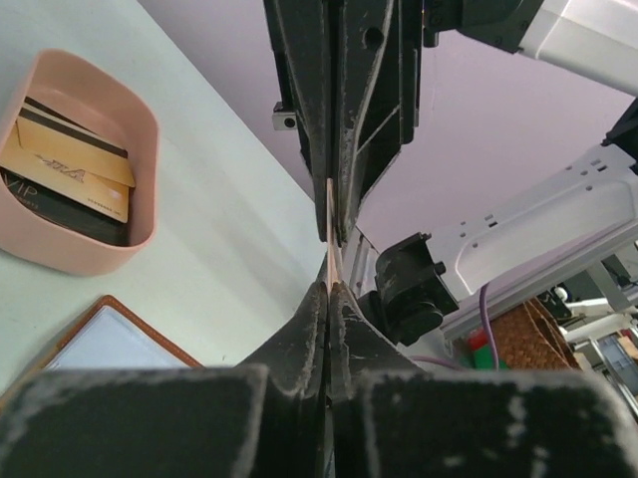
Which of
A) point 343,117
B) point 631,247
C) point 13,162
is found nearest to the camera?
point 343,117

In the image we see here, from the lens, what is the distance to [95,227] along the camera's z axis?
29.6 cm

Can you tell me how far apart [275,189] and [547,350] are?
0.507m

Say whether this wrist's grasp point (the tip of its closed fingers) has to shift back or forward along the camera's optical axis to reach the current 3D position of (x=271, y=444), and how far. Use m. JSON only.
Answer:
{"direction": "back", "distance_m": 0.109}

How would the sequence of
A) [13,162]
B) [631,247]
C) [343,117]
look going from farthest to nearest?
[631,247], [13,162], [343,117]

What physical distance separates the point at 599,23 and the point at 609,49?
0.023 meters

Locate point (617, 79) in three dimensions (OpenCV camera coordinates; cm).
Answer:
(21.3, -11.4, 29.6)

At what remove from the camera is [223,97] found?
71.2cm

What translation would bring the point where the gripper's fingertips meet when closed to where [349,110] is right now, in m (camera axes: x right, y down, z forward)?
(0.008, -0.069, 0.019)

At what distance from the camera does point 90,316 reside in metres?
0.276

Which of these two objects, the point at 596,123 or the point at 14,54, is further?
the point at 596,123

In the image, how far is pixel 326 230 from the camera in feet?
0.544

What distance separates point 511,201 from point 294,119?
27.3 cm

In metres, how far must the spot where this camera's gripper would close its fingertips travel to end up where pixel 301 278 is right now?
0.374

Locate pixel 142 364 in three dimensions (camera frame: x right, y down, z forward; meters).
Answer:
(-0.116, 0.083, 0.285)

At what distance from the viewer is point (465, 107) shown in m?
0.659

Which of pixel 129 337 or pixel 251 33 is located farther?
pixel 251 33

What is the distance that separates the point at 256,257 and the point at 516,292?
50.4cm

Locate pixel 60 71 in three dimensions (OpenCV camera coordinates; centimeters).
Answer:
(-20.7, -13.5, 34.8)

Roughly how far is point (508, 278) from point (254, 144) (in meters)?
0.498

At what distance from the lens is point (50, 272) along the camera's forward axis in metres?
0.276

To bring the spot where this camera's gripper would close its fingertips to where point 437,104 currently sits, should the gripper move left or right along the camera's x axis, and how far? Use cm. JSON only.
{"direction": "right", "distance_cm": 18.1}

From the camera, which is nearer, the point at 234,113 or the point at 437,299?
the point at 437,299

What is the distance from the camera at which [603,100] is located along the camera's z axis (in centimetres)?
61.3

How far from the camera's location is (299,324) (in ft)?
0.339

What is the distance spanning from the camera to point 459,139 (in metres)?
0.681

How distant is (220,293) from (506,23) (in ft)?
0.996
